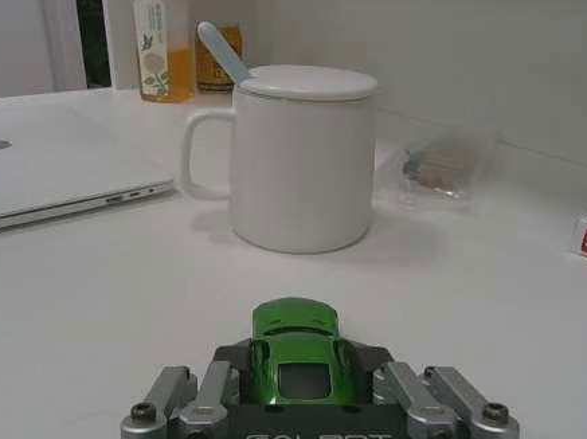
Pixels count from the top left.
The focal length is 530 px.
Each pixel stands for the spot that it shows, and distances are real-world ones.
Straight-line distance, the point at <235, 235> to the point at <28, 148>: 231 millimeters.
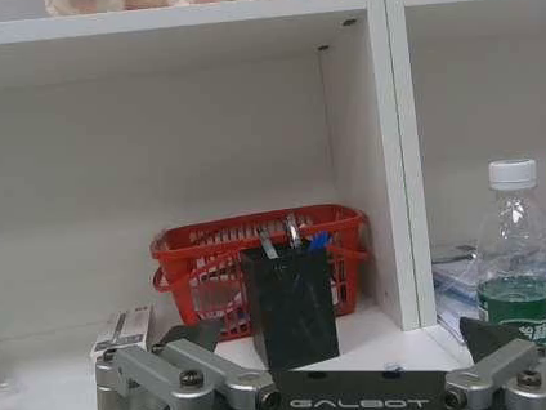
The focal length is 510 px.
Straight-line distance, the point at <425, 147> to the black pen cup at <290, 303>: 392 millimeters.
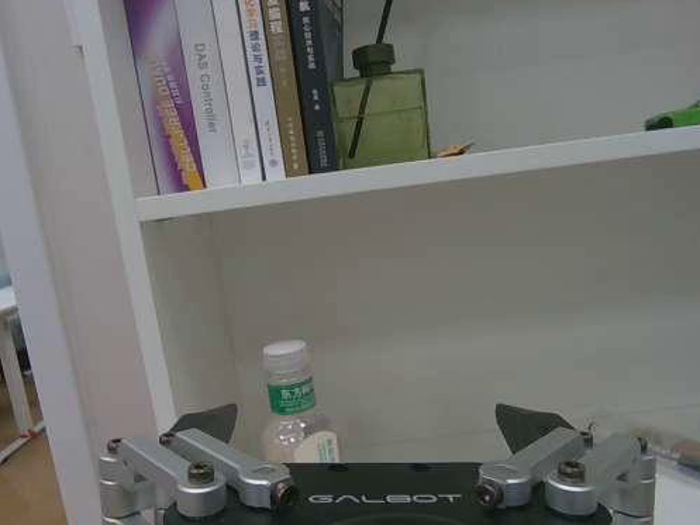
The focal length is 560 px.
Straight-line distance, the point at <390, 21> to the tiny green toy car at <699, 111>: 334 millimeters.
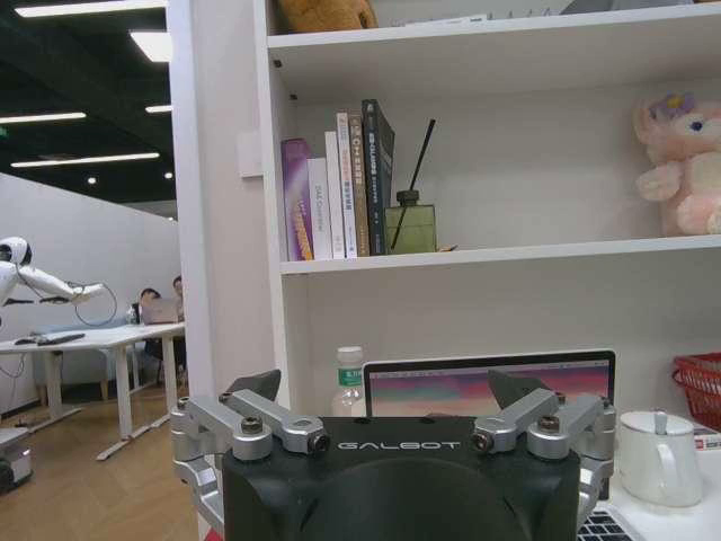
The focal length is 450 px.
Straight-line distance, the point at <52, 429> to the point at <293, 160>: 3666 millimeters.
